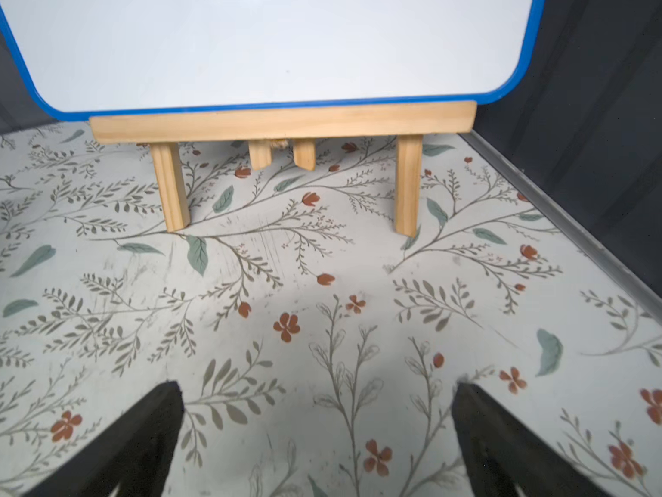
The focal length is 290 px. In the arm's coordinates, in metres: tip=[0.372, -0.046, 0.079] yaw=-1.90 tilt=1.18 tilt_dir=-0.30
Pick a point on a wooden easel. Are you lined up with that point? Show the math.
Wooden easel: pixel (269, 39)
Where the gripper would land, going straight down: (329, 436)
Error right in the picture: about -0.026 m
Error up in the picture: about 0.137 m
Picture right, in the arm's axes = (cos(yaw), sin(yaw)) = (cos(-1.90), sin(-1.90)) = (-0.323, -0.946)
Picture up, in the arm's axes = (-sin(yaw), cos(yaw)) = (0.946, -0.323)
Move = error right * picture right + error up * picture up = -0.026 * (-0.323, -0.946) + 0.137 * (0.946, -0.323) = (0.138, -0.020) m
Target = tip + move = (0.372, -0.046) + (0.138, -0.020) = (0.510, -0.066) m
Length of the move = sqrt(0.138^2 + (-0.020)^2) = 0.139 m
Lined up (within 0.02 m)? 0.139 >= 0.02, so no
